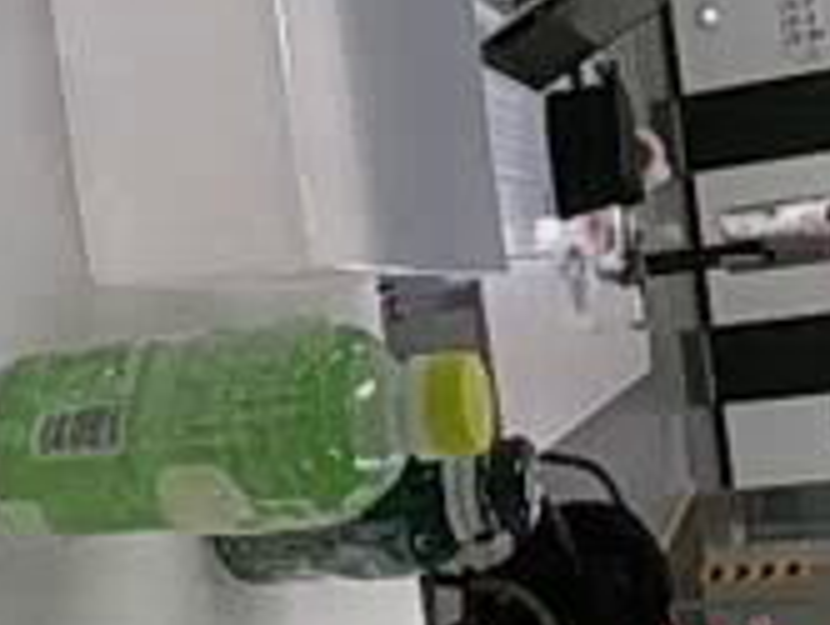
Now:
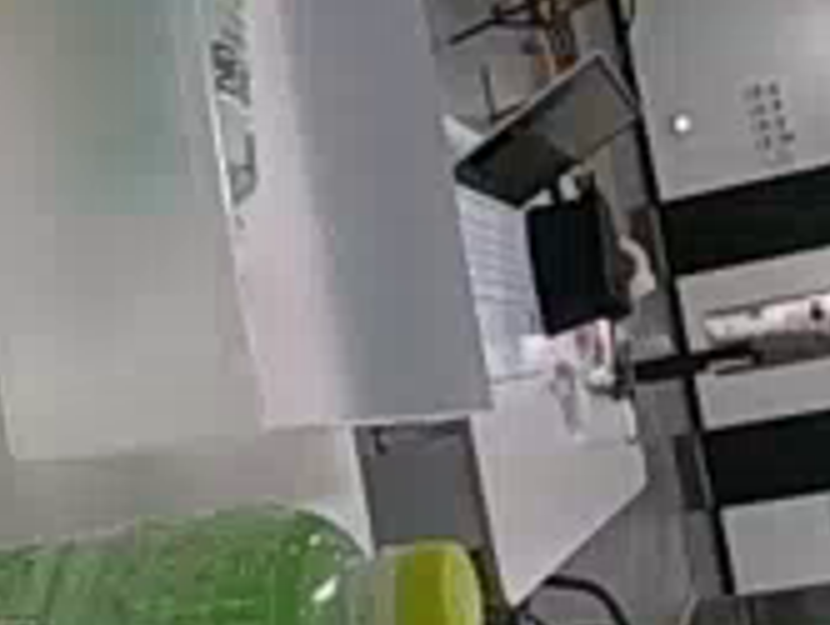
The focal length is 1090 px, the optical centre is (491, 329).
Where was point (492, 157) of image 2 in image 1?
[515, 39]
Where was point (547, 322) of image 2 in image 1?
[561, 205]
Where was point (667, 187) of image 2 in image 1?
[690, 79]
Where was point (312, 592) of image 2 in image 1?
[355, 388]
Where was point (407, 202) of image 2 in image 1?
[435, 76]
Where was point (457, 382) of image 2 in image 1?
[476, 239]
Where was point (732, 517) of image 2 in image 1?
[734, 413]
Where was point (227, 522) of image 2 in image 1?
[285, 330]
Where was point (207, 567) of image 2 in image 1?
[270, 363]
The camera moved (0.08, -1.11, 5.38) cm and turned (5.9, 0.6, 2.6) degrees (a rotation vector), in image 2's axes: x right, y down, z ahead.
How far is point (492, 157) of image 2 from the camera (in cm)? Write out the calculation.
Same point in image 1: (515, 39)
Lens distortion: small
Without the rotation = (515, 39) rotated by (-5.9, -0.6, -2.6) degrees = (493, 156)
Shift in x = 493 − 492 = 1 px, too small to triangulate
Estimated depth ≈ 134.2 cm
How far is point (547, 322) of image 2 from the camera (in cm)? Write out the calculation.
Same point in image 1: (561, 205)
Lens distortion: small
Without the rotation = (561, 205) rotated by (-5.9, -0.6, -2.6) degrees = (546, 315)
Shift in y = 315 − 322 = -7 px, too small to triangulate
Estimated depth ≈ 162.7 cm
